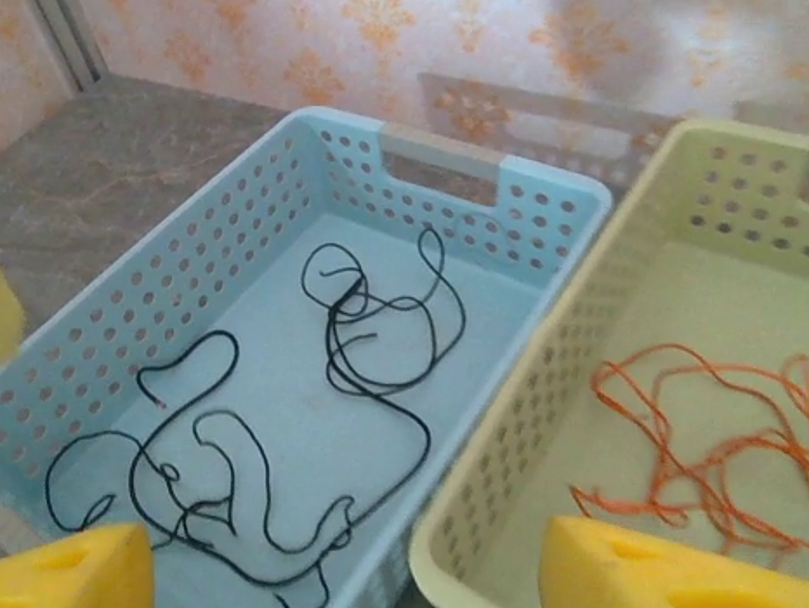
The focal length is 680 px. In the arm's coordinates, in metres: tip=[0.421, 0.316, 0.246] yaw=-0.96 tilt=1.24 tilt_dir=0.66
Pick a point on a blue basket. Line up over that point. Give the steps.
Blue basket: pixel (108, 353)
Going straight down, the gripper lands: below the picture
Offset right in the picture ~ -0.159 m
Offset up in the picture ~ 0.199 m
Picture right, in the arm's axes = (cos(yaw), sin(yaw)) = (cos(-0.96), sin(-0.96)) = (0.574, -0.819)
Picture up, in the arm's axes = (-sin(yaw), cos(yaw)) = (0.819, 0.574)
Move = offset right * picture right + offset up * picture up = -0.159 * (0.574, -0.819) + 0.199 * (0.819, 0.574) = (0.072, 0.244) m
New position = tip + move = (0.421, 0.316) + (0.072, 0.244) = (0.493, 0.560) m
Length of the move = sqrt(0.072**2 + 0.244**2) = 0.254 m
Lined up before the move (within 0.02 m)? 0.254 >= 0.02, so no
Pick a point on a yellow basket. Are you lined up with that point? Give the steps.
Yellow basket: pixel (542, 457)
Going straight down, the gripper lands: below the picture
Offset right in the picture ~ 0.064 m
Offset up in the picture ~ 0.133 m
Picture right, in the arm's axes = (cos(yaw), sin(yaw)) = (cos(-0.96), sin(-0.96)) = (0.574, -0.819)
Picture up, in the arm's axes = (-sin(yaw), cos(yaw)) = (0.819, 0.574)
Move = offset right * picture right + offset up * picture up = 0.064 * (0.574, -0.819) + 0.133 * (0.819, 0.574) = (0.146, 0.024) m
New position = tip + move = (0.421, 0.316) + (0.146, 0.024) = (0.567, 0.340) m
Length of the move = sqrt(0.146**2 + 0.024**2) = 0.148 m
Lined up (within 0.02 m)? 0.148 >= 0.02, so no
